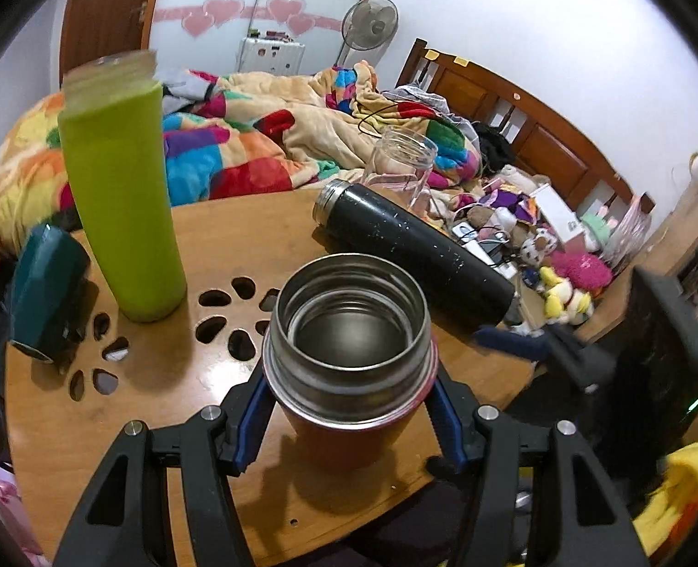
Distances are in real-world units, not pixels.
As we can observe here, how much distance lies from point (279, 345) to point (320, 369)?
1.6 centimetres

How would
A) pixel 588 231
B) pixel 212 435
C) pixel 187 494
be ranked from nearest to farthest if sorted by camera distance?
pixel 187 494 → pixel 212 435 → pixel 588 231

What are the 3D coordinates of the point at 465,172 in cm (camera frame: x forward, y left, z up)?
(76.7, -35.7, 34.1)

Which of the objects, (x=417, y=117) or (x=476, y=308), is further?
(x=417, y=117)

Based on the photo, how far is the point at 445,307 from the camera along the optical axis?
10.20 inches

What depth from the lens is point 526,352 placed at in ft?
0.541

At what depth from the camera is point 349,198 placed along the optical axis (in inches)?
10.11

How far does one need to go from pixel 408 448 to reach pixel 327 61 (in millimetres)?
2416

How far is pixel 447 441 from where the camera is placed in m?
0.075

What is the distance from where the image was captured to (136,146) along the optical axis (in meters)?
0.095

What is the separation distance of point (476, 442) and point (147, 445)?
3.81 inches

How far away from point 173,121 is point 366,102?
1.878 ft

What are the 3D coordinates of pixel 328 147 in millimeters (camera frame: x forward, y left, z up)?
(587, 46, 308)

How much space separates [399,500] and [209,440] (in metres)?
0.158

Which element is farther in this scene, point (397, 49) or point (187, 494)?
point (397, 49)

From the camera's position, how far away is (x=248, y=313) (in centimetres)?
21.5

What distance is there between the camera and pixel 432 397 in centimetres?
9.3

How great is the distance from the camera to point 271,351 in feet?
0.279

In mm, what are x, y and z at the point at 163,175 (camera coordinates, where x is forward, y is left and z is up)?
(131, 110, 64)

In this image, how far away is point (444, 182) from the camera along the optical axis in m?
0.772

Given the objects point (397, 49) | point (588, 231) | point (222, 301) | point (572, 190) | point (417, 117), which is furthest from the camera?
point (397, 49)

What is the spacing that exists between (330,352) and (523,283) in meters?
0.838

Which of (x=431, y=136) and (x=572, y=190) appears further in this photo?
(x=572, y=190)
